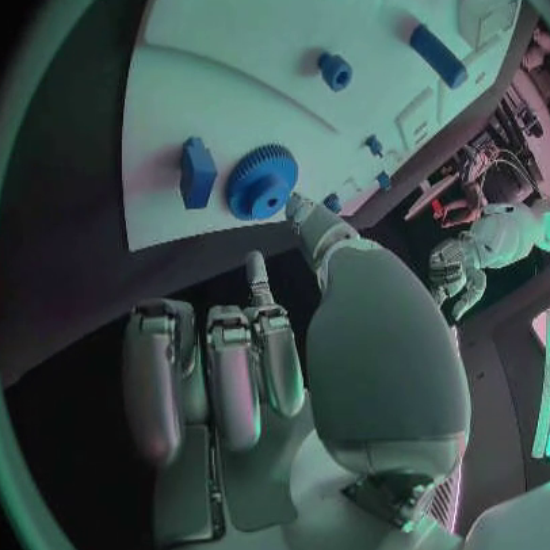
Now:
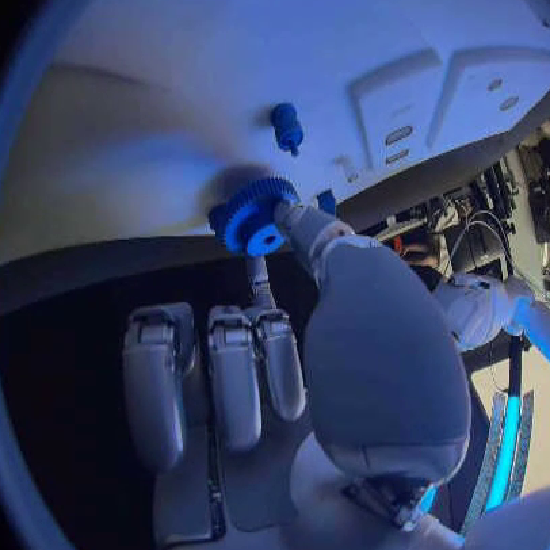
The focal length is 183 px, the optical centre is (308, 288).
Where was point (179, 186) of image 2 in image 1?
[320, 183]
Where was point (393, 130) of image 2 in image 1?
[416, 128]
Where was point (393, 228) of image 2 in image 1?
[429, 192]
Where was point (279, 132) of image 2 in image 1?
[373, 149]
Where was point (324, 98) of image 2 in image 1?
[386, 128]
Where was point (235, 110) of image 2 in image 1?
[354, 143]
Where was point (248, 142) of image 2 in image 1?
[354, 156]
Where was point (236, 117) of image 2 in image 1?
[354, 146]
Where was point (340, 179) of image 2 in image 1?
[390, 163]
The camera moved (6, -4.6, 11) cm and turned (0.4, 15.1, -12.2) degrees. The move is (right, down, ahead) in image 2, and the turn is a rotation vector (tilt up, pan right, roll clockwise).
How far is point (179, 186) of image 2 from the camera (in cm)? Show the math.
Match in image 1: (320, 183)
Lens distortion: too large to triangulate
Estimated depth ≈ 8.9 cm
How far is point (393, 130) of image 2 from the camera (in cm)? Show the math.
Match in image 1: (416, 128)
Lens distortion: too large to triangulate
Estimated depth ≈ 10.7 cm
